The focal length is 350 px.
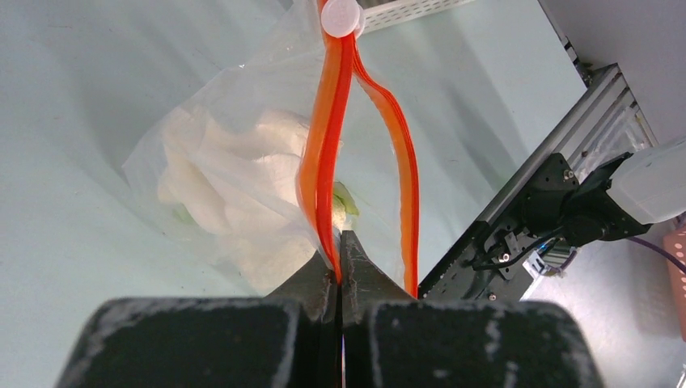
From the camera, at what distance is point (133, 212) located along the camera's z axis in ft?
1.024

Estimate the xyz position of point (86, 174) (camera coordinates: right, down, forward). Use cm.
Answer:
(-22.5, -1.8, 30.0)

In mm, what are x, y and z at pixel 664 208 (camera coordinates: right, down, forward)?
(290, 13, 313)

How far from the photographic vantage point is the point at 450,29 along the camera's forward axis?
1.481 ft

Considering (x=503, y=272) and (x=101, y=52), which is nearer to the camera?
(x=101, y=52)

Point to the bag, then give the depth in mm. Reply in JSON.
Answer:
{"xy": [260, 73], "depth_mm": 349}

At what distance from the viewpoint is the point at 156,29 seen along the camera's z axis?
0.324 m

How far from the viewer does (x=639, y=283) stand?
0.577 m

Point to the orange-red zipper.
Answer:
(323,162)

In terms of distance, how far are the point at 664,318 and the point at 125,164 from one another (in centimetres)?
83.9

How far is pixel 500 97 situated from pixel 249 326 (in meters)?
0.522

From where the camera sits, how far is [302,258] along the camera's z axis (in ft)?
1.153

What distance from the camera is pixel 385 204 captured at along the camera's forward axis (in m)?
0.408

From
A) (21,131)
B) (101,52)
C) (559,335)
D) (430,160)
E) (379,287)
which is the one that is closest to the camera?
(559,335)

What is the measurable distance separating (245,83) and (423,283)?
303 mm

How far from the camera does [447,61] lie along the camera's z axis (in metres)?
0.448

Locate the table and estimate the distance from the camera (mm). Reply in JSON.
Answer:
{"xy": [74, 121], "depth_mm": 298}

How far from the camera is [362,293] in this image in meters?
0.082

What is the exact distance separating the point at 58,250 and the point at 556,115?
63.0cm

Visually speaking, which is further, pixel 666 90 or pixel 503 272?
pixel 666 90

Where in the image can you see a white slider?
(340, 16)
